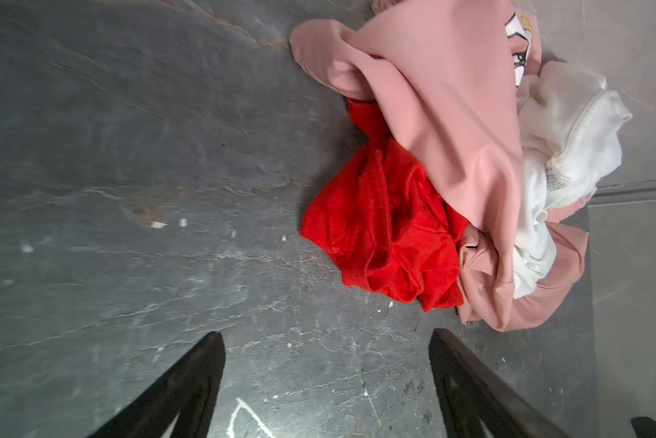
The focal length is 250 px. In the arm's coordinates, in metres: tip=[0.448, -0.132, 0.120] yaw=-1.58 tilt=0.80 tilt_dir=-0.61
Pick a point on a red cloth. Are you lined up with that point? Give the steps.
Red cloth: at (384, 227)
Going straight down, the gripper lands at: (253, 304)
Error right in the image ≈ 0.082 m
Error up in the image ≈ 0.053 m
Image right, in the arm's axes = (cos(yaw), sin(yaw)) = (cos(-1.58), sin(-1.58)) = (-0.009, -1.000)
Image up, in the arm's axes = (-sin(yaw), cos(yaw)) = (1.000, -0.009)
Move = error right · image right + error up · image up = 0.082 · (-0.009, -1.000) + 0.053 · (1.000, -0.009) = (0.052, -0.082) m
Goal = tip + move = (0.448, -0.132) + (0.052, -0.082) = (0.500, -0.214) m
Distance to move = √(0.052² + (-0.082)²) = 0.097 m
Lined up (within 0.02 m)? 0.097 ≥ 0.02, so no
